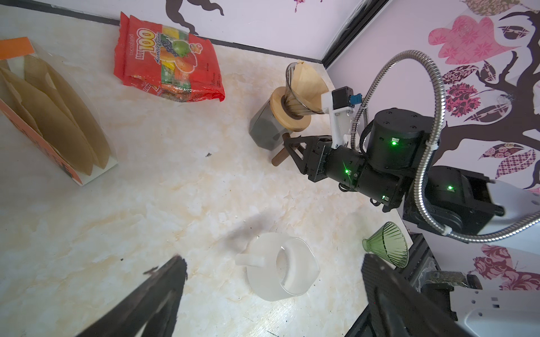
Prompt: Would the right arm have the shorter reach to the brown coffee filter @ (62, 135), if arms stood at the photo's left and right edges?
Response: no

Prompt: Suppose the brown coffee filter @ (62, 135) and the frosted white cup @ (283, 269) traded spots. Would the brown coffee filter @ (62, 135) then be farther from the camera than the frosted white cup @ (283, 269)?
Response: yes

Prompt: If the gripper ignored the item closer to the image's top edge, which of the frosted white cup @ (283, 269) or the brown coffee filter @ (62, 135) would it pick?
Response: the frosted white cup

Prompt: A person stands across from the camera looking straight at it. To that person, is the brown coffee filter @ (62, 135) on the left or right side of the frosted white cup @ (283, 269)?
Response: right

